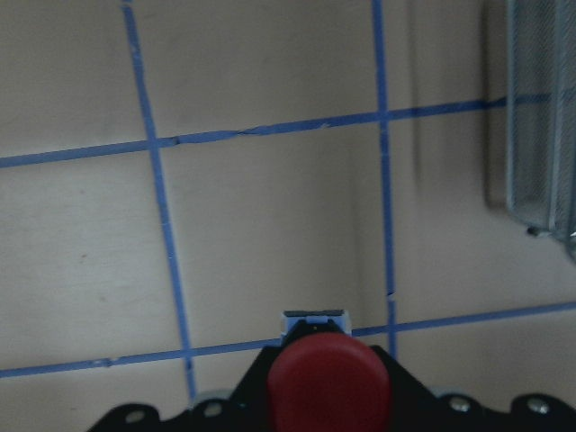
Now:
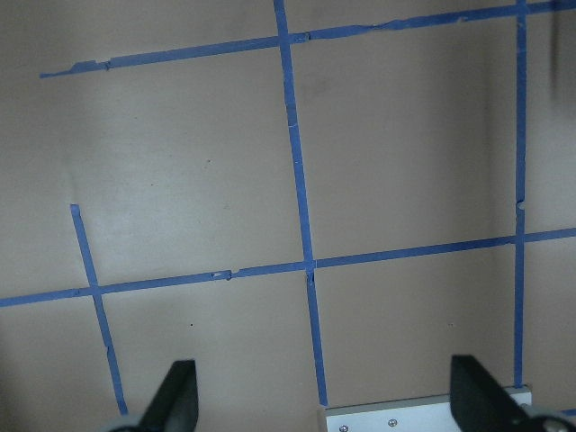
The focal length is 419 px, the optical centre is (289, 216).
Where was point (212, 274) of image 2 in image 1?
[90, 362]
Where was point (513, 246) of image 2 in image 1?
[386, 334]
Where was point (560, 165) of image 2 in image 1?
[426, 260]
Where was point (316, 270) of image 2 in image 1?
[194, 358]
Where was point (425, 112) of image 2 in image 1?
[294, 212]
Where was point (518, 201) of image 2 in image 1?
[389, 293]
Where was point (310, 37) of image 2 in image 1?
[178, 141]
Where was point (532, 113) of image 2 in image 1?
[397, 213]
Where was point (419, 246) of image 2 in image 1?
hidden
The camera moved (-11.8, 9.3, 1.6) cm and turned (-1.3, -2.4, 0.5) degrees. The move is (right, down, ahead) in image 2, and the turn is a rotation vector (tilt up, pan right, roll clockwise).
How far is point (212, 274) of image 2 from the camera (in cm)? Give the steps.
Same point in image 1: (90, 362)
Lens distortion: small
Without the rotation = (90, 362) rotated by (1.3, 2.4, -0.5) degrees = (114, 350)
Disparity in x = 114 − 212 = -98 px
Pixels from centre = 114 − 289 = -175 px
Depth = (focal length × move right − pixels from centre × move ahead) / disparity = (419 × (-11.8) − (-175) × 1.6) / (-98) = (-4944.2 − (-280)) / (-98) = -4664.2 / (-98) = 47.6 cm
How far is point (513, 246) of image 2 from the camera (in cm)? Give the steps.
Same point in image 1: (386, 334)
Lens distortion: small
Without the rotation = (386, 334) rotated by (1.3, 2.4, -0.5) degrees = (405, 324)
Disparity in x = 405 − 513 = -108 px
Pixels from centre = 405 − 289 = 116 px
Depth = (focal length × move right − pixels from centre × move ahead) / disparity = (419 × (-11.8) − 116 × 1.6) / (-108) = (-4944.2 − 185.6) / (-108) = -5129.8 / (-108) = 47.5 cm
